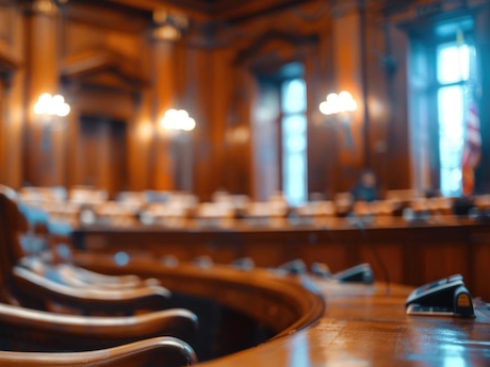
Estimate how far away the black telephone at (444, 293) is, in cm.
129.0
